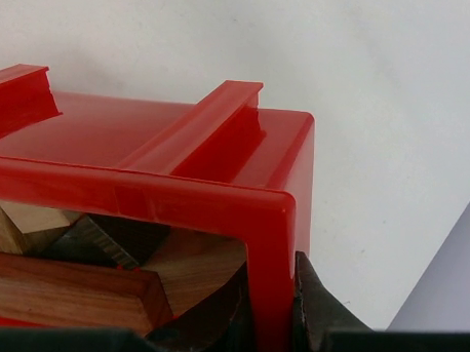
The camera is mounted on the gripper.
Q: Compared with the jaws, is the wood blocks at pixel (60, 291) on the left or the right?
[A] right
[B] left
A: B
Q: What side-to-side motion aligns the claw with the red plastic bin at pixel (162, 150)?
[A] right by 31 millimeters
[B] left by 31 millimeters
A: B
